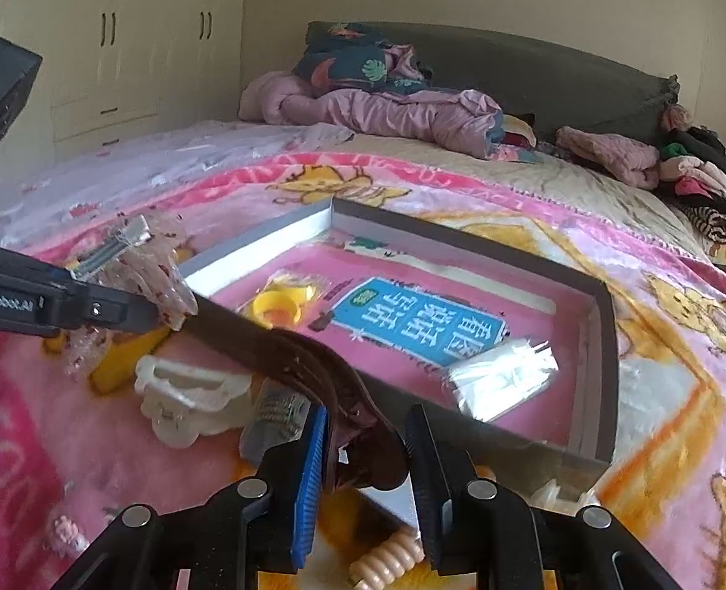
| lens-to-point at [550, 226] distance (mm) | 551 |
| the point at [427, 324] camera distance (mm) | 280 |
| distance between the point at [266, 88] and the point at [111, 400] (mm) | 1622 |
| more distant of the point at [266, 88] / the point at [330, 211] | point at [266, 88] |
